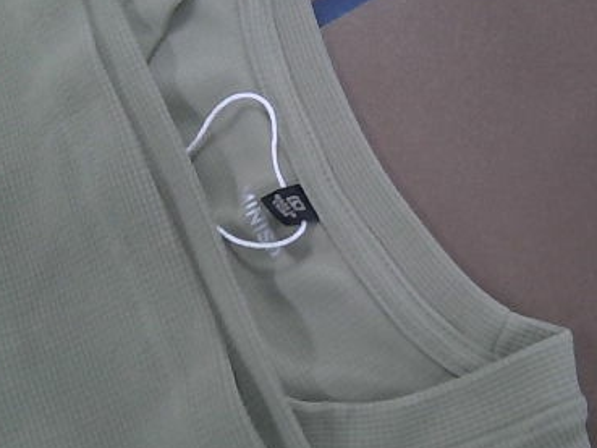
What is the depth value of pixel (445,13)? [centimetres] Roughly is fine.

25 cm

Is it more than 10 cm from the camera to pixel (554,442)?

yep

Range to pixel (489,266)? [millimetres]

230 mm

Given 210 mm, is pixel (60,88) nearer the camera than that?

nope

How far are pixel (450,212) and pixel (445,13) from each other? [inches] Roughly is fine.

3 in

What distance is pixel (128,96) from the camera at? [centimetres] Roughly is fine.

26 cm

